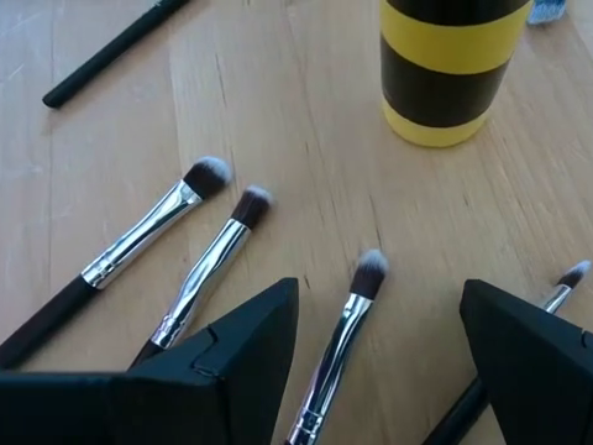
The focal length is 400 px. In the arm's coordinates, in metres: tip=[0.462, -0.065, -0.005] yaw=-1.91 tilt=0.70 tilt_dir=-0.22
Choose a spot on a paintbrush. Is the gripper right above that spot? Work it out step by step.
Paintbrush: at (337, 346)
Where the gripper would land: (380, 296)
Offset right in the picture ≈ -0.012 m
Offset up in the picture ≈ -0.014 m
Picture right, in the arm's axes = (cos(yaw), sin(yaw)) = (cos(-1.91), sin(-1.91)) = (-0.333, -0.943)
Picture up, in the arm's axes = (-sin(yaw), cos(yaw)) = (0.943, -0.333)
Move = offset right × picture right + offset up × picture up = -0.012 × (-0.333, -0.943) + (-0.014) × (0.943, -0.333) = (-0.009, 0.016) m
New position = tip + move = (0.462, -0.065) + (-0.009, 0.016) = (0.453, -0.049) m
Length of the move = √((-0.009)² + 0.016²) = 0.018 m
Lined up (within 0.02 m)? 0.018 < 0.02, so yes
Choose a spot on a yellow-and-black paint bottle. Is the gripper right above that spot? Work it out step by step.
Yellow-and-black paint bottle: at (451, 67)
Where the gripper would land: (380, 296)
Offset right in the picture ≈ 0.019 m
Offset up in the picture ≈ 0.044 m
Picture right, in the arm's axes = (cos(yaw), sin(yaw)) = (cos(-1.91), sin(-1.91)) = (-0.333, -0.943)
Picture up, in the arm's axes = (-sin(yaw), cos(yaw)) = (0.943, -0.333)
Move = offset right × picture right + offset up × picture up = 0.019 × (-0.333, -0.943) + 0.044 × (0.943, -0.333) = (0.035, -0.033) m
New position = tip + move = (0.462, -0.065) + (0.035, -0.033) = (0.497, -0.098) m
Length of the move = √(0.035² + (-0.033)²) = 0.048 m
Lined up (within 0.02 m)? 0.048 ≥ 0.02, so no
